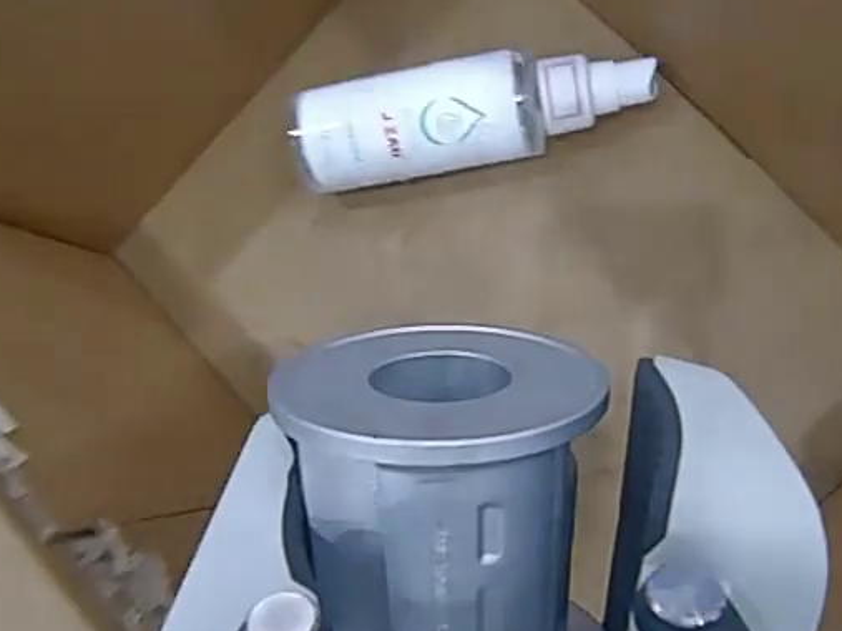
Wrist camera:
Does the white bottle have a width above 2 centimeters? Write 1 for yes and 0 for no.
1
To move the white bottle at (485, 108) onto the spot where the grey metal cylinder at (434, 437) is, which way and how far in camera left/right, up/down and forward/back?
0 centimeters left / 11 centimeters down / 20 centimeters back.
